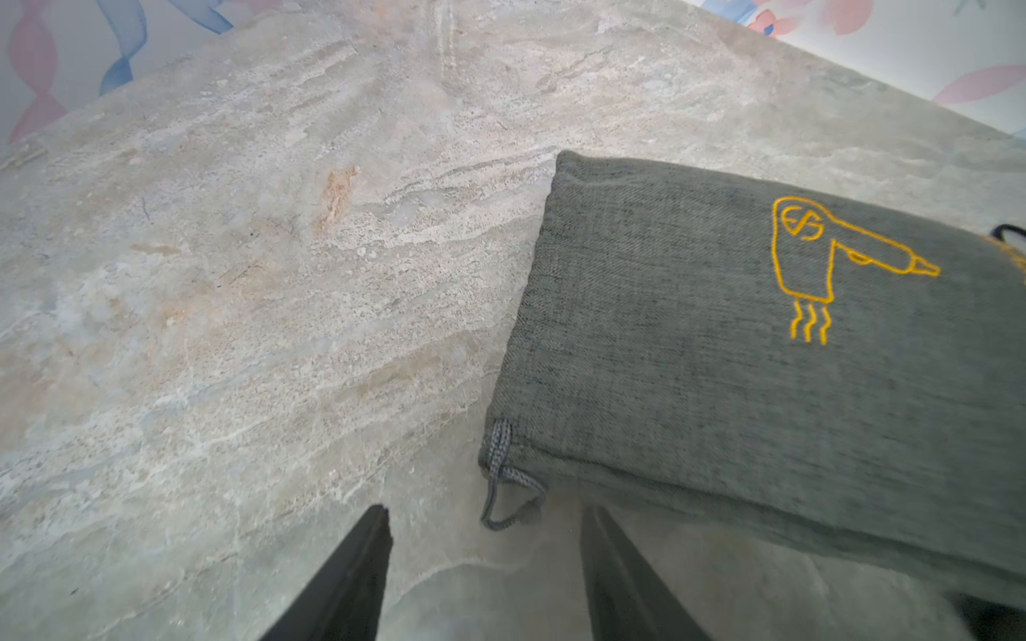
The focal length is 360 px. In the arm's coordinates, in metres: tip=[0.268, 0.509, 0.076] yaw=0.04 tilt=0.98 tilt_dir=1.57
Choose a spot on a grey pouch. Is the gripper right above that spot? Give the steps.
Grey pouch: at (764, 366)
Going straight down, the gripper lands at: (485, 530)
Error right in the picture ≈ 0.102 m
Error up in the picture ≈ 0.051 m
Picture right, in the arm's axes = (cos(yaw), sin(yaw)) = (cos(0.04), sin(0.04)) = (0.999, 0.040)
Picture up, in the arm's axes = (-sin(yaw), cos(yaw)) = (-0.040, 0.999)
Move = error right * picture right + error up * picture up = 0.102 * (0.999, 0.040) + 0.051 * (-0.040, 0.999) = (0.100, 0.055) m
New position = tip + move = (0.268, 0.509) + (0.100, 0.055) = (0.368, 0.564) m
Distance to move = sqrt(0.100^2 + 0.055^2) = 0.114 m
Lined up (within 0.02 m)? 0.114 >= 0.02, so no
